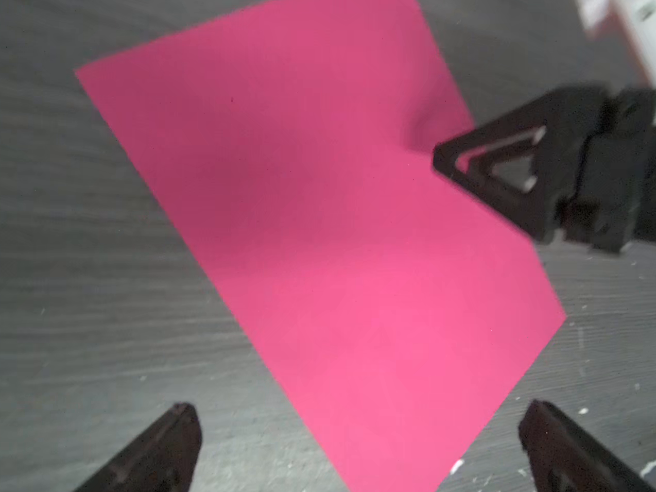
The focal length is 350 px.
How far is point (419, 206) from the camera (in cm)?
23.9
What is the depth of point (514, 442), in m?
0.26
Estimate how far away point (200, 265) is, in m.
0.18
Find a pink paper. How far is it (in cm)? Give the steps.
Location: (276, 114)
Edges: (233, 14), (493, 412)
Apparent size = sqrt((493 - 233)**2 + (412 - 14)**2) = 475 px
Real size ~ 29.7 cm
Distance = focal length * real size / apparent size = 350 * 29.7 / 475 = 21.9 cm
